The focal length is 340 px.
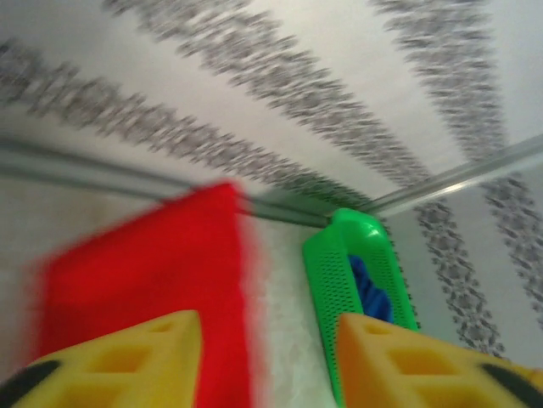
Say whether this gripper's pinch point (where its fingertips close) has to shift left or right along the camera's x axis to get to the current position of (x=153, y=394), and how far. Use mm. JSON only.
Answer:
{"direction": "left", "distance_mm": 22}

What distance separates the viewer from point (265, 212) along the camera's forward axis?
0.589m

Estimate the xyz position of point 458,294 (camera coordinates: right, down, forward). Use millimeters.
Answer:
(388, 176, 666)

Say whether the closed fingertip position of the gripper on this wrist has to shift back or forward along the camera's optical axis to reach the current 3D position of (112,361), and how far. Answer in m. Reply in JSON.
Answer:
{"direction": "back", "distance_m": 0.021}

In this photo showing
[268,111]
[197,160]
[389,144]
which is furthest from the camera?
[389,144]

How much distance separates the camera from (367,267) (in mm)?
752

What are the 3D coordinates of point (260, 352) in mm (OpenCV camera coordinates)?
(-8, 198, 454)

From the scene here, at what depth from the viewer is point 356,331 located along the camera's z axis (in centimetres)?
8.0

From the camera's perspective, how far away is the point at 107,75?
0.271 m

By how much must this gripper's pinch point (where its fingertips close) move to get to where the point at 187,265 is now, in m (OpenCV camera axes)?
(-0.047, 0.000, 0.102)

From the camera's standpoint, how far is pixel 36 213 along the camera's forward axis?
29.7cm

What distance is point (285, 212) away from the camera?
2.091 feet

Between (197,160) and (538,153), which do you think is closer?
(197,160)

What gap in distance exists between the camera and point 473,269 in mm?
656

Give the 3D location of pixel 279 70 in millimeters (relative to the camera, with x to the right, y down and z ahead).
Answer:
(13, -127, 310)

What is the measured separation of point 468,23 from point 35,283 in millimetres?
445

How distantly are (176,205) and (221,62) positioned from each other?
0.493 feet

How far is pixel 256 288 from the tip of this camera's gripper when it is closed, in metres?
0.409

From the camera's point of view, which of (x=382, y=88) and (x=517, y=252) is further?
(x=517, y=252)

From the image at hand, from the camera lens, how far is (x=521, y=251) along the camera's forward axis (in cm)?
61.2

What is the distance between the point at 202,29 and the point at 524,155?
63.9 cm

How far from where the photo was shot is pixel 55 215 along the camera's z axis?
30.9 cm

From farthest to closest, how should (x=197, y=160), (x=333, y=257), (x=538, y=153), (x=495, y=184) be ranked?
(x=495, y=184)
(x=538, y=153)
(x=333, y=257)
(x=197, y=160)

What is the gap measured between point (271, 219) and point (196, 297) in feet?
1.320

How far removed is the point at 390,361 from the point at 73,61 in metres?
0.289

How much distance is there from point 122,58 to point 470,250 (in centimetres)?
69.1

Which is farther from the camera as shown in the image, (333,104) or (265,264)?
(265,264)
